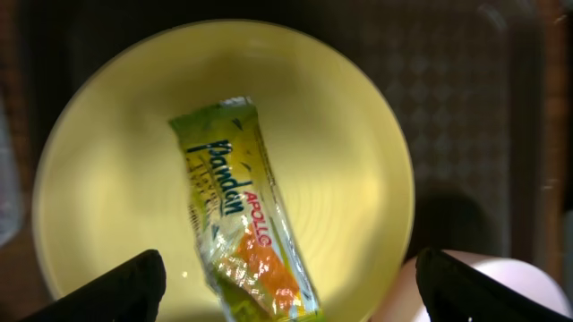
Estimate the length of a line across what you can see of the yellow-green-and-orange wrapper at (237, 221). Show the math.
True size ~ 4.8 cm
Opposite edges: (195, 235), (282, 207)
Size in the image = sqrt((282 - 195)**2 + (235 - 207)**2) = 91 px
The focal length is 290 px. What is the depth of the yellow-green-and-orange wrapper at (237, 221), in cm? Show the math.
Depth = focal length * true size / size in the image = 290 * 4.8 / 91 = 15.3 cm
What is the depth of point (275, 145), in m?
0.165
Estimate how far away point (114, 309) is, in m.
0.072
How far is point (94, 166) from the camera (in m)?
0.135
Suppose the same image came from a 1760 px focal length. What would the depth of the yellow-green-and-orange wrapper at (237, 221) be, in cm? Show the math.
Depth = focal length * true size / size in the image = 1760 * 4.8 / 91 = 92.8 cm
